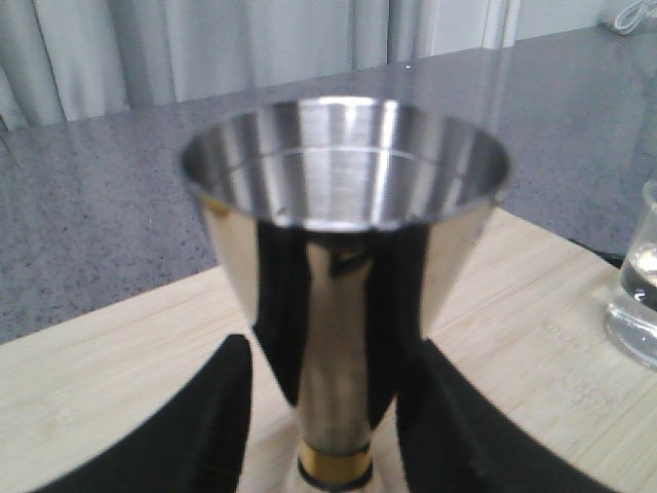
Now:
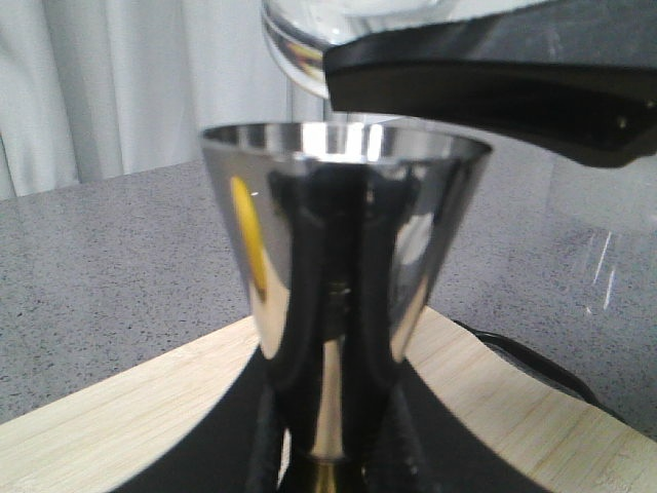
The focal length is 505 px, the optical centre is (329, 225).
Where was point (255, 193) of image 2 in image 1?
moved
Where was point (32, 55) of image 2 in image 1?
out of view
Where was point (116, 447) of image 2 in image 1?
[167, 361]
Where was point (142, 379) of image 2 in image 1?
[196, 290]
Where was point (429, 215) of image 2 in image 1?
moved
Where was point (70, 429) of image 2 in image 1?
[113, 340]
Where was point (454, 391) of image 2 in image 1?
[580, 315]
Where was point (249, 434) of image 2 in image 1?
on the gripper
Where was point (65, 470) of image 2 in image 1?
[105, 385]
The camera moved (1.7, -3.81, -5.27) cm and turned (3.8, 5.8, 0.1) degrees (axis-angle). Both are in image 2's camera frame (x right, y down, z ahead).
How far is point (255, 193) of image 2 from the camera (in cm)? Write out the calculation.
Match in image 1: it moved, so can't triangulate
Estimated depth ≈ 6.6 cm
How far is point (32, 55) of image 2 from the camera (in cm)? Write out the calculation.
Match in image 1: out of view, so can't triangulate
Estimated depth ≈ 47.5 cm
